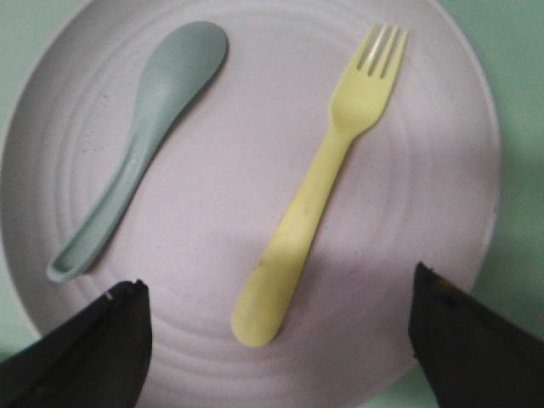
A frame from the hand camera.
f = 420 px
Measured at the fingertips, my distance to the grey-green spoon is 0.148 meters.
